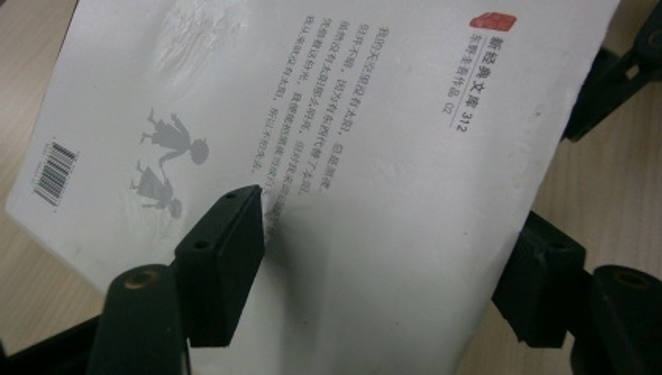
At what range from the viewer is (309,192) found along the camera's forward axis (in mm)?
89

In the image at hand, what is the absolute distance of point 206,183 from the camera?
10.2 cm

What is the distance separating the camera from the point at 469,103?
77mm

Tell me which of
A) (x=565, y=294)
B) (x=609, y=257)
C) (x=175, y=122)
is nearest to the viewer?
(x=565, y=294)

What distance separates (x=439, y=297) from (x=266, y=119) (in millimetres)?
65

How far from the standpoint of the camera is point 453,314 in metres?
0.073

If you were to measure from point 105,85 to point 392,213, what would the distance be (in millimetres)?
116

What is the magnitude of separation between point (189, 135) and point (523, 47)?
92 mm

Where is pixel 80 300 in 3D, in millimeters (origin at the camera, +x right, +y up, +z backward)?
(-134, -60, -179)

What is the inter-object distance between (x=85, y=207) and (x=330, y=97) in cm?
9.7

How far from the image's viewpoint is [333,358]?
0.272 ft

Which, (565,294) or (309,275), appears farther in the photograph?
(309,275)

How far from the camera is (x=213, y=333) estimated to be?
65mm

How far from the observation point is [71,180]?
125 millimetres

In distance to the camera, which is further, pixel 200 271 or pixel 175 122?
pixel 175 122

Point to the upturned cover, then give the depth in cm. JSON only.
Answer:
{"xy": [352, 117], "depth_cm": 8.8}

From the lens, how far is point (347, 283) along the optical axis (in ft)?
0.269

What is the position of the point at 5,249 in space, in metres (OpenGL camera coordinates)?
(-0.200, -0.038, -0.206)
